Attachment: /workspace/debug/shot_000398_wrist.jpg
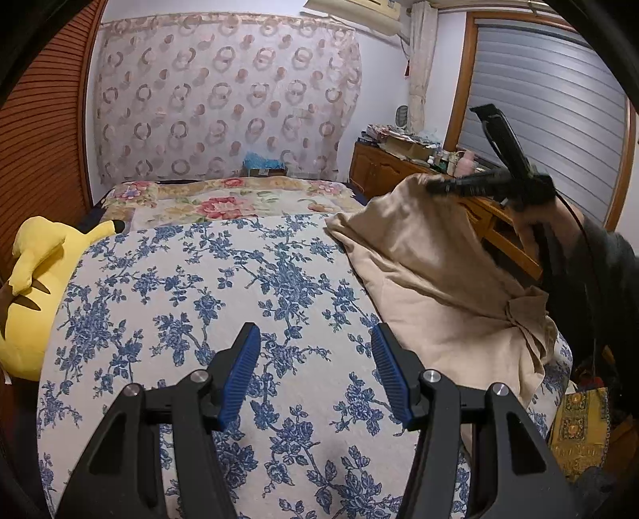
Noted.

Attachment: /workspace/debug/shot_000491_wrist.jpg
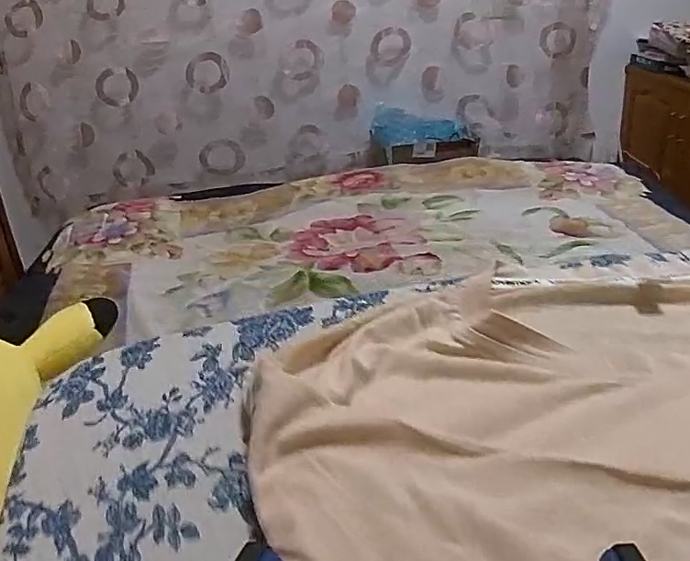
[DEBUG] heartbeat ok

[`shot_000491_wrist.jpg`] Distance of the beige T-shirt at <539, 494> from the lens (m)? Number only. 0.19
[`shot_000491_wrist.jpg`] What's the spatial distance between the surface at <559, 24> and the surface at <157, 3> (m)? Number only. 1.40
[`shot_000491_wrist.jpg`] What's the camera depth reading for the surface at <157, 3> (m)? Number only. 1.70
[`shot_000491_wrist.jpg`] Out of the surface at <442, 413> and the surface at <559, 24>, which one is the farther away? surface at <559, 24>
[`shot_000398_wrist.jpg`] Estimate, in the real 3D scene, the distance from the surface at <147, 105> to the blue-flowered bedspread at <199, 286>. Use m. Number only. 1.96
